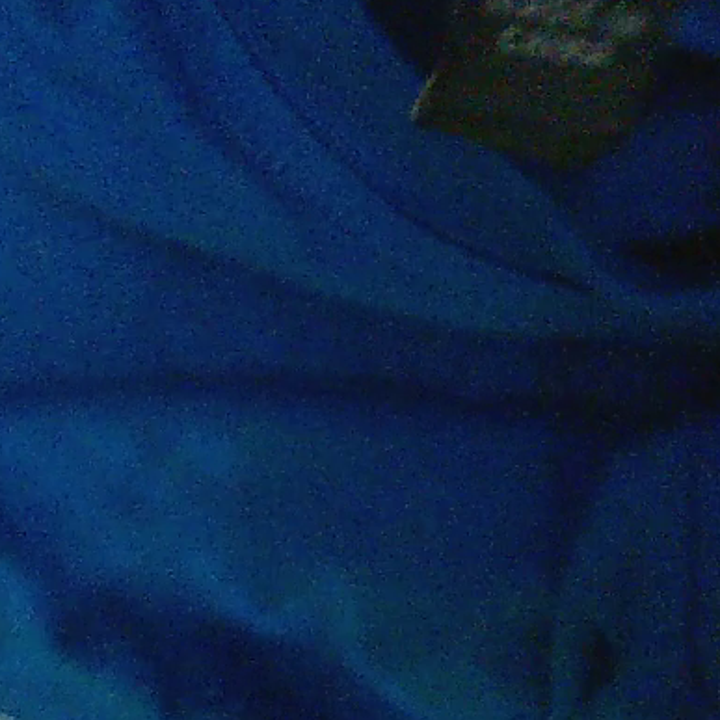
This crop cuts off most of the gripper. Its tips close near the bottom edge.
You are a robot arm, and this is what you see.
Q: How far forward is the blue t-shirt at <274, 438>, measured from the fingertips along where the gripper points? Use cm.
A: 2.0
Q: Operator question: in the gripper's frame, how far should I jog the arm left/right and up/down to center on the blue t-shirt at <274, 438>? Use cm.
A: right 0.1, then up 2.7
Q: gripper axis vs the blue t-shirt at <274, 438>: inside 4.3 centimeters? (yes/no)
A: yes
